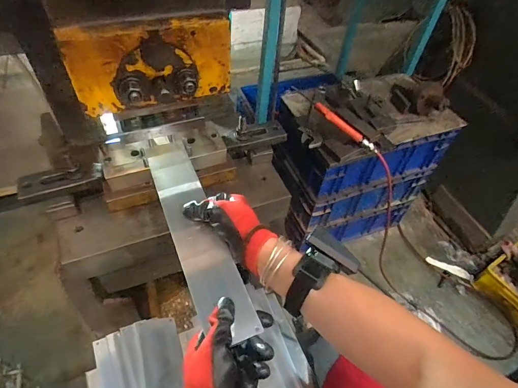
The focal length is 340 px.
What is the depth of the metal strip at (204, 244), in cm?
45.2
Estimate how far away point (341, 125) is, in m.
0.869
